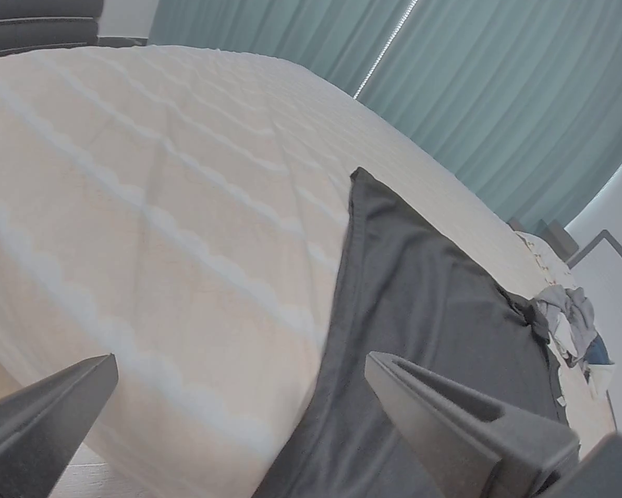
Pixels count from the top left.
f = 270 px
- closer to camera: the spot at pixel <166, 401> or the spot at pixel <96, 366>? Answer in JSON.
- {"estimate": "spot at pixel <96, 366>"}
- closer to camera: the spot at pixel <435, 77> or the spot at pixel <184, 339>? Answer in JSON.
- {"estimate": "spot at pixel <184, 339>"}
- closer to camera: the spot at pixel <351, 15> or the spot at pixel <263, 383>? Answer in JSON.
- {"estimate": "spot at pixel <263, 383>"}
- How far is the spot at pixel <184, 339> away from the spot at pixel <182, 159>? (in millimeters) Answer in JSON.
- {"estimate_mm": 161}
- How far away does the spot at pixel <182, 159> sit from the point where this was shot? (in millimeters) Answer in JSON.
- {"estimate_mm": 214}
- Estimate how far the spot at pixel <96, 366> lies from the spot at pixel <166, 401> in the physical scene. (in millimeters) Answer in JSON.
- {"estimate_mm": 59}
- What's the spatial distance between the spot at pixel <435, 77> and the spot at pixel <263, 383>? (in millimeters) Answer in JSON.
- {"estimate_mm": 1784}
